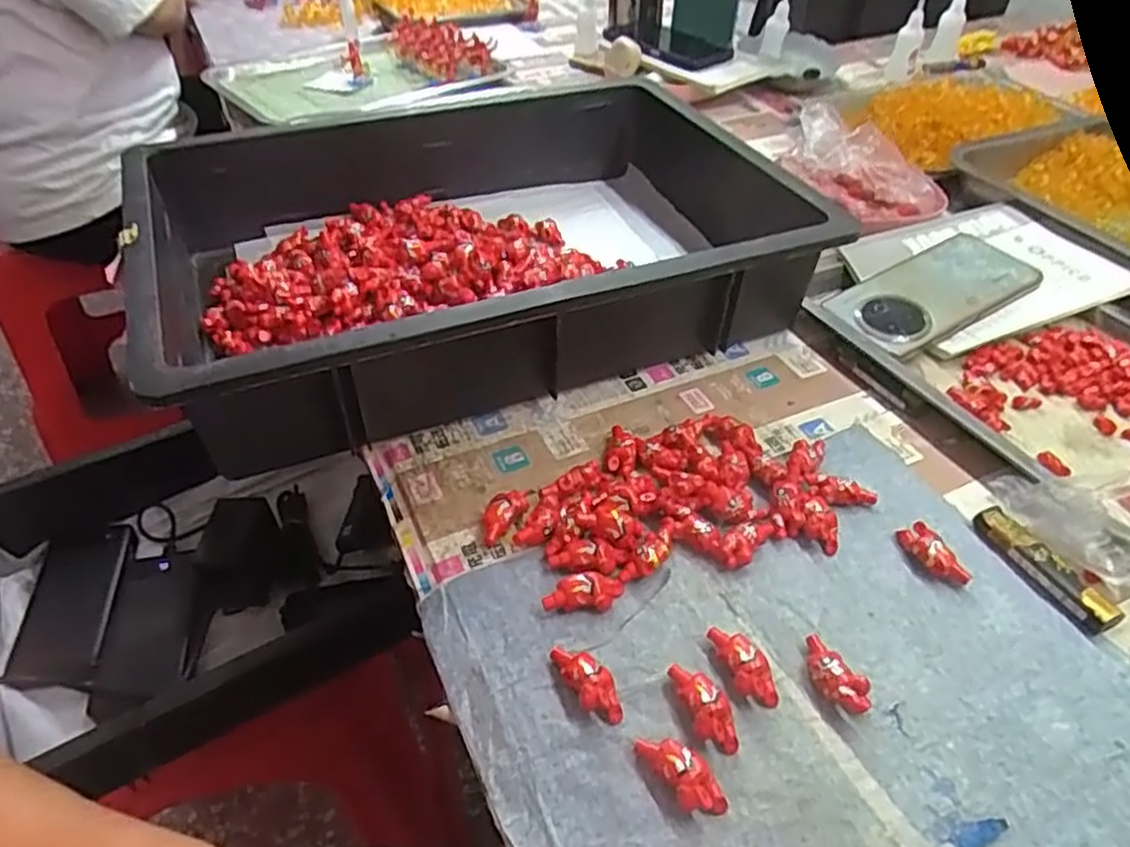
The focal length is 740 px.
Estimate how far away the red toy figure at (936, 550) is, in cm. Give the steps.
Opposite edges: (907, 527), (958, 587)
Real span parallel to the image plane ≈ 4.2 cm
Apparent span = √((958 − 907)² + (587 − 527)²) = 79 px
Distance from the camera = focal length × real span / apparent span = 740 × 4.2 / 79 = 39.3 cm
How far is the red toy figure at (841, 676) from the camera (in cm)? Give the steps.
Opposite edges: (806, 649), (871, 706)
Real span parallel to the image plane ≈ 4.1 cm
Apparent span = √((871 − 806)² + (706 − 649)²) = 86 px
Distance from the camera = focal length × real span / apparent span = 740 × 4.1 / 86 = 35.3 cm
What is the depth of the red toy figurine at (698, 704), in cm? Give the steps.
Opposite edges: (679, 665), (725, 754)
Real span parallel to the image plane ≈ 4.5 cm
Apparent span = √((725 − 679)² + (754 − 665)²) = 100 px
Distance from the camera = focal length × real span / apparent span = 740 × 4.5 / 100 = 33.3 cm
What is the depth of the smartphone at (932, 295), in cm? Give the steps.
Opposite edges: (823, 306), (1041, 275)
Real span parallel to the image plane ≈ 16.8 cm
Apparent span = √((1041 − 823)² + (306 − 275)²) = 220 px
Distance from the camera = focal length × real span / apparent span = 740 × 16.8 / 220 = 56.5 cm
